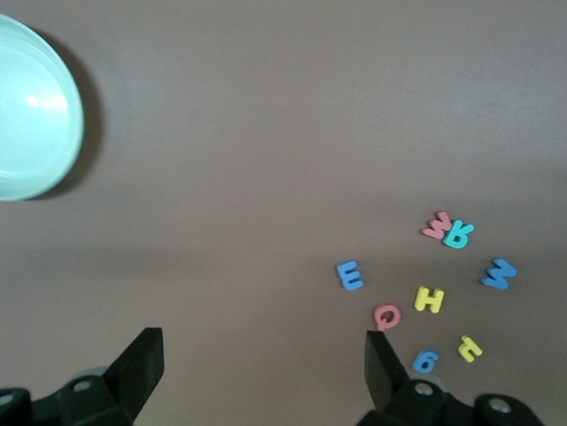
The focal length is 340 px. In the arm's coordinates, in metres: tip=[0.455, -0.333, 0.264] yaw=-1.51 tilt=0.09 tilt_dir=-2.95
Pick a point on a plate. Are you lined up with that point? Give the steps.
Plate: pixel (42, 120)
Spot straight below the gripper: (275, 229)
Error right in the picture ≈ -0.266 m
Error up in the picture ≈ 0.137 m
Picture right, in the arm's axes = (cos(yaw), sin(yaw)) = (cos(-1.51), sin(-1.51)) = (0.061, -0.998)
Picture up, in the arm's axes = (-sin(yaw), cos(yaw)) = (0.998, 0.061)
Move = error right · picture right + error up · picture up = -0.266 · (0.061, -0.998) + 0.137 · (0.998, 0.061) = (0.121, 0.274) m
New position = tip + move = (0.455, -0.333) + (0.121, 0.274) = (0.576, -0.059) m
Distance to move = √(0.121² + 0.274²) = 0.300 m
Lined up (within 0.02 m)? 0.300 ≥ 0.02, so no
